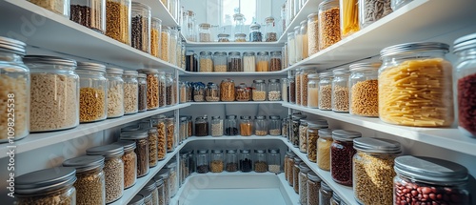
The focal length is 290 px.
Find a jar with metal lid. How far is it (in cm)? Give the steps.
Pixel: (419, 80)
Edge pixels: (410, 43), (421, 126)
Apparent span = sqrt((421 - 410)**2 + (126 - 43)**2) = 84 px
Real span ~ 14.7 cm
Distance from the camera = focal length * real span / apparent span = 290 * 14.7 / 84 = 50.8 cm
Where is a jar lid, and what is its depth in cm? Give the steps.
Pixel: (430, 170)
Edge pixels: (395, 164), (466, 174)
Apparent span = sqrt((466 - 395)**2 + (174 - 164)**2) = 72 px
Real span ~ 12.7 cm
Distance from the camera = focal length * real span / apparent span = 290 * 12.7 / 72 = 51.2 cm
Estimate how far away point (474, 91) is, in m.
0.384
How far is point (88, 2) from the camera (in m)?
0.598
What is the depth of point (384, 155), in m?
0.640
